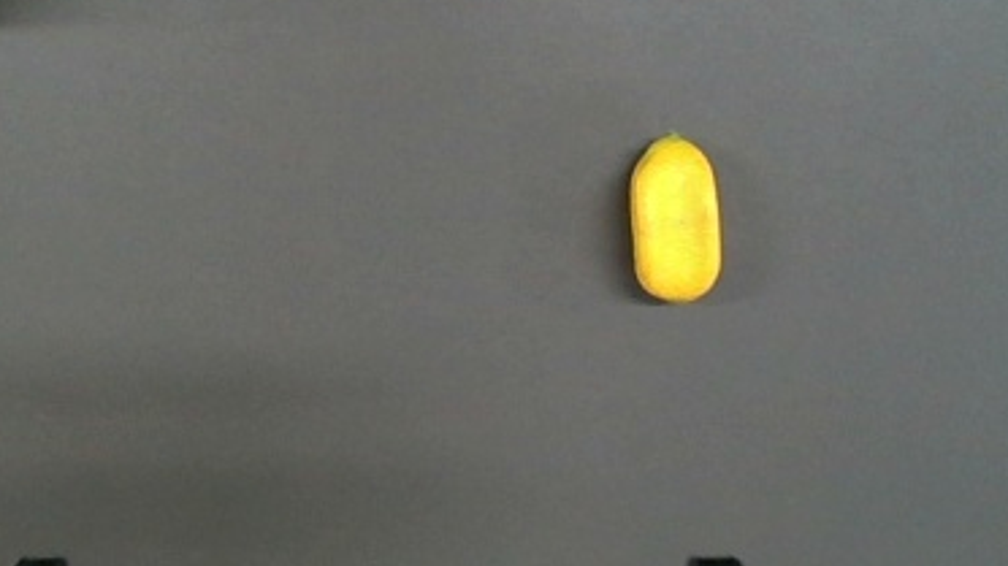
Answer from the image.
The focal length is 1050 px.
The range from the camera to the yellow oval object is 53.0 centimetres.
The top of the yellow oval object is 4.6 centimetres above the tabletop.
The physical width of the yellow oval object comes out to 4.2 centimetres.
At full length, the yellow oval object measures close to 8.5 centimetres.
